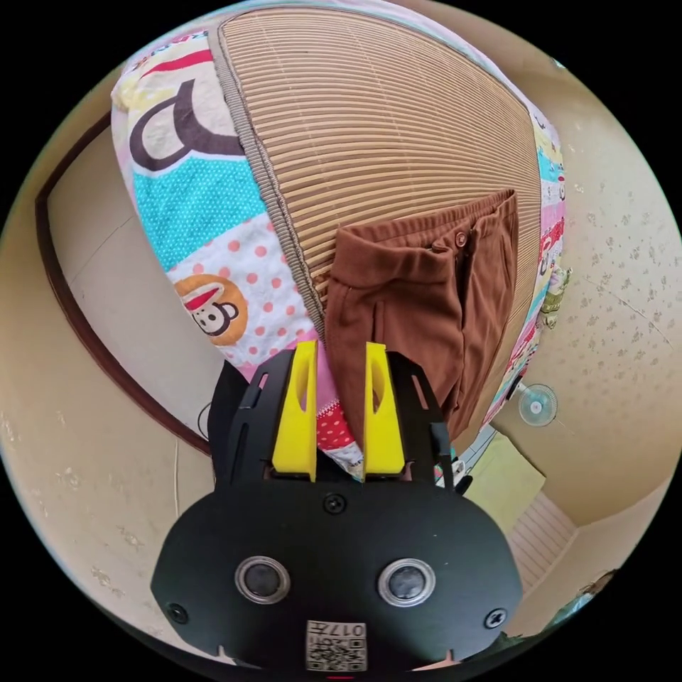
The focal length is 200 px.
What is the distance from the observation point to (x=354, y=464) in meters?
0.39

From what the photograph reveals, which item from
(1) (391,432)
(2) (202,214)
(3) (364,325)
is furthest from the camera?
(3) (364,325)

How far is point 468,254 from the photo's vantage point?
241 mm

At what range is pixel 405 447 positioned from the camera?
0.07 metres

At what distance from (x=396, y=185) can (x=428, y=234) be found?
0.07m

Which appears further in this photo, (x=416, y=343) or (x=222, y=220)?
(x=416, y=343)

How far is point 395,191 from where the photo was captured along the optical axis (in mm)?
165

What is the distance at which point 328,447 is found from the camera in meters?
0.33

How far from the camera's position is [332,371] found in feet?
0.78

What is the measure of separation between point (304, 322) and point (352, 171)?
5.93 inches

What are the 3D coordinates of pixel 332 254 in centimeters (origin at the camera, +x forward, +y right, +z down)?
(17.3, -1.0, -8.6)

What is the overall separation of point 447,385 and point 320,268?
0.37 meters

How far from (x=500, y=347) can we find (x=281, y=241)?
74.5cm

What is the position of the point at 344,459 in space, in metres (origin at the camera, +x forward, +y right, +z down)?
(0.367, 0.002, 0.223)

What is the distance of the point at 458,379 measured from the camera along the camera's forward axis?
1.324ft

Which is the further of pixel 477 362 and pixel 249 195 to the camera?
pixel 477 362

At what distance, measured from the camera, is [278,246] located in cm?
14.5

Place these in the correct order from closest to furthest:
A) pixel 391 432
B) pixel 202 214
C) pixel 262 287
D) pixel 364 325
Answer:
pixel 391 432
pixel 202 214
pixel 262 287
pixel 364 325

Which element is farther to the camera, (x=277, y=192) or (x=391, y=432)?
(x=277, y=192)

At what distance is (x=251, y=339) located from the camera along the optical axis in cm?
17.5

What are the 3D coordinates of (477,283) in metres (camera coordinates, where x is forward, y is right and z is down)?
(0.296, 0.238, -0.115)

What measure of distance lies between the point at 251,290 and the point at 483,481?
2.95m

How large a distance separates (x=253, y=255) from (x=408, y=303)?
0.18 metres
